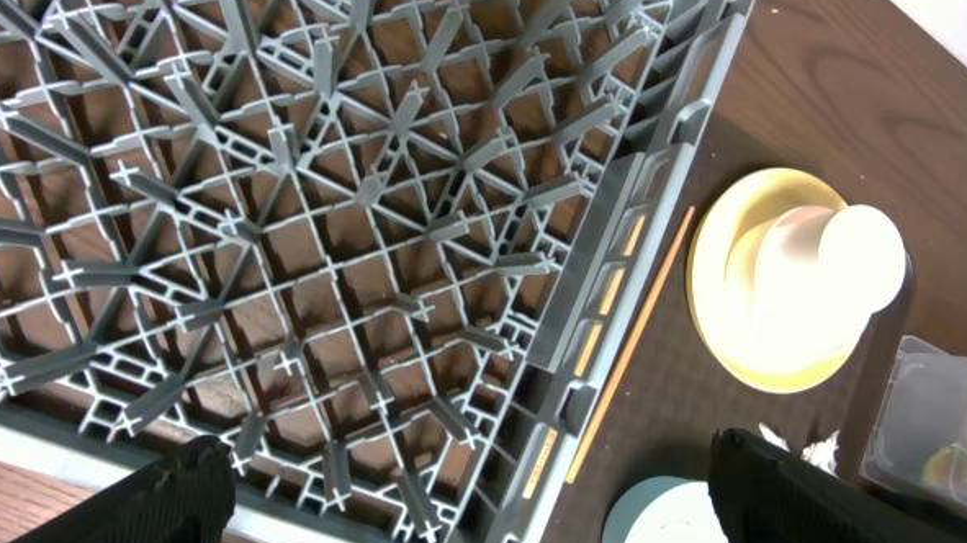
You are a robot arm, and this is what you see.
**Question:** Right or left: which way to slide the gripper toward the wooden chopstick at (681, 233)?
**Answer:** Right, no doubt.

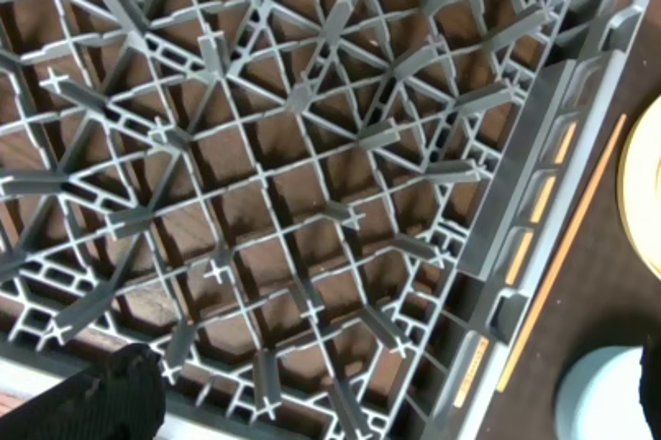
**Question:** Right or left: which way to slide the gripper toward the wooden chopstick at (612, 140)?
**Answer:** Right, no doubt.

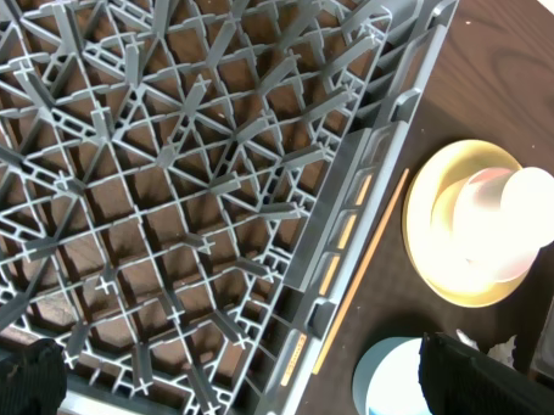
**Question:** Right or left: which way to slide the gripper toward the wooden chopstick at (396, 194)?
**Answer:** Right, no doubt.

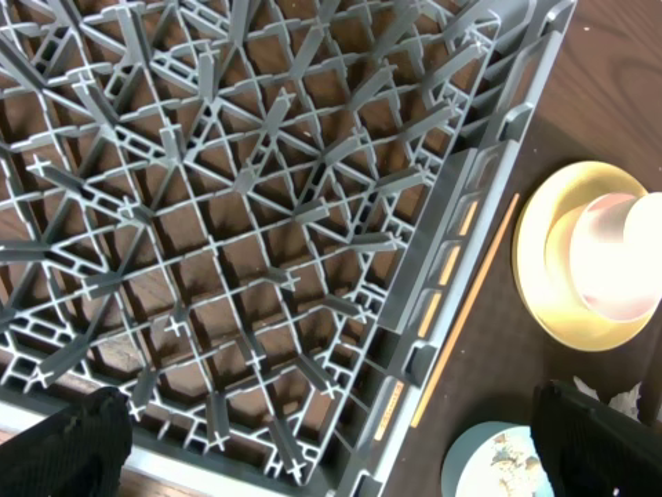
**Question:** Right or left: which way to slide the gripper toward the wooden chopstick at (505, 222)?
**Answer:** Right, no doubt.

